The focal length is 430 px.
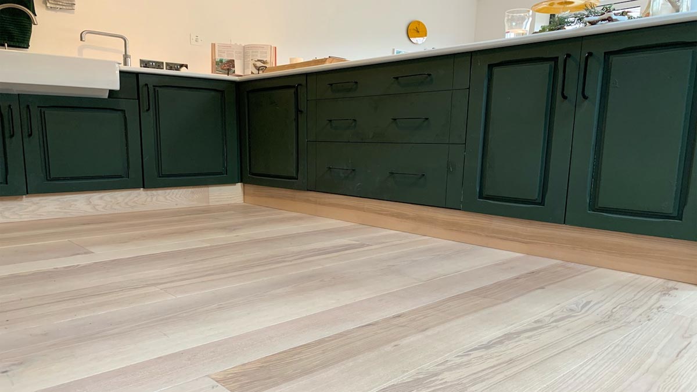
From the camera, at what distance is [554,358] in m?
0.86

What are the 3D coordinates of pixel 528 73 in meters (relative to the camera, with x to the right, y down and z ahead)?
(0.68, -0.46, 1.62)

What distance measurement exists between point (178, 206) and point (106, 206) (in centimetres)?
41

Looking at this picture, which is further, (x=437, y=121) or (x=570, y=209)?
(x=437, y=121)

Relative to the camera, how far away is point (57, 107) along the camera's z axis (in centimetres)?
219

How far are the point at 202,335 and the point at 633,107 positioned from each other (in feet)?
4.77

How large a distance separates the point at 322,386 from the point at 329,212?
1.74 metres

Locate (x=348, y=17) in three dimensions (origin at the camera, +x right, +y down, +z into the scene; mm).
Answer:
(-3, -1611, 3867)

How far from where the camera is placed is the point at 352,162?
2.26 m

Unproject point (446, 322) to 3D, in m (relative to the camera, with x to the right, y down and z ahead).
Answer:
(0.24, 0.30, 1.03)

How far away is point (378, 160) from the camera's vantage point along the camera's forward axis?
2.14 metres

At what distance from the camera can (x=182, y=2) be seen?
114 inches

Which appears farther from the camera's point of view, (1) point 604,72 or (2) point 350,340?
(1) point 604,72

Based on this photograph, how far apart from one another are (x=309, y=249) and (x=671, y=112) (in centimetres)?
131

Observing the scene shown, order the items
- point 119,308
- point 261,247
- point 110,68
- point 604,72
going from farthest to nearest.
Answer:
1. point 110,68
2. point 261,247
3. point 604,72
4. point 119,308

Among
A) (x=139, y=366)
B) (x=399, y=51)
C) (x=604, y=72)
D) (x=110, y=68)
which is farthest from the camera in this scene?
(x=399, y=51)

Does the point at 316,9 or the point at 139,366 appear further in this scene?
the point at 316,9

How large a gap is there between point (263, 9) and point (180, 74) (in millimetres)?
1094

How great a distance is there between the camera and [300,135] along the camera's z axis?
252 cm

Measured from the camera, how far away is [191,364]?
81cm

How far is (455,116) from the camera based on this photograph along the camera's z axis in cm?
183

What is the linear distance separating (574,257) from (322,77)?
153 centimetres

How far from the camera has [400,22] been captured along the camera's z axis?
4320mm
